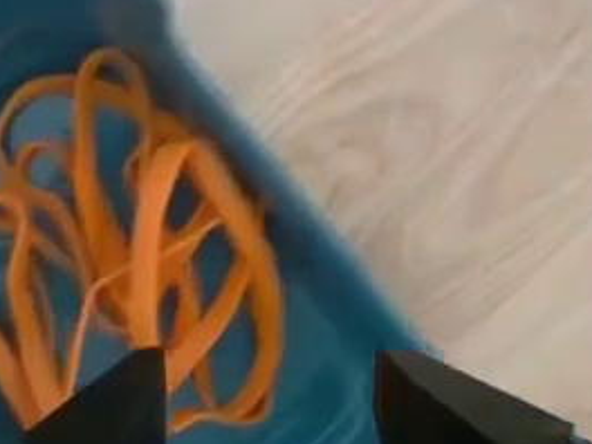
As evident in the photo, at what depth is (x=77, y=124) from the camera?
17.2 cm

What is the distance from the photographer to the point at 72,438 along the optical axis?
69 millimetres

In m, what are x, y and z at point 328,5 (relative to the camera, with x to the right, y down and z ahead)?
(0.008, -0.056, 0.195)

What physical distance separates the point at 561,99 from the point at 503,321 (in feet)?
0.21

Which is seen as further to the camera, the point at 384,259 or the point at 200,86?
the point at 384,259

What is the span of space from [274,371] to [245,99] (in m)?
0.07

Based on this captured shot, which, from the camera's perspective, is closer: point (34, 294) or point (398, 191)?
point (34, 294)

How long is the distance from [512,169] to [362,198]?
4.5 centimetres

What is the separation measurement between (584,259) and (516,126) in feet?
0.15

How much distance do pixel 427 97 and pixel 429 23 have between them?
0.064 feet

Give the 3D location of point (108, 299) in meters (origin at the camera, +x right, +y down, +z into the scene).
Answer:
(-0.047, 0.019, 0.176)

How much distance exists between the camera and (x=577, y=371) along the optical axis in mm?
227

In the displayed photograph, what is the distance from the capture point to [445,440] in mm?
84

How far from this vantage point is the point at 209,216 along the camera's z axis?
0.597 ft

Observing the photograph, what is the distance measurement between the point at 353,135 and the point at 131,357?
121 millimetres

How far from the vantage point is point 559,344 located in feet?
0.74

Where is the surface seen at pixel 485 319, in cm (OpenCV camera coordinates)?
(5.4, 2.8, 21.7)

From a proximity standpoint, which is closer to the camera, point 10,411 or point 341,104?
point 10,411

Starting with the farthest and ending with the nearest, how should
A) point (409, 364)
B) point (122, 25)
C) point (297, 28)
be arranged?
point (297, 28) > point (122, 25) > point (409, 364)

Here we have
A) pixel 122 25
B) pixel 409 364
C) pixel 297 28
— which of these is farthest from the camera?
pixel 297 28

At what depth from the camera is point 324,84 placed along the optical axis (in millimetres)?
197

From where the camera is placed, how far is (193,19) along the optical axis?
0.19 m

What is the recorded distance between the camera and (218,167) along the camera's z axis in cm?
17.6
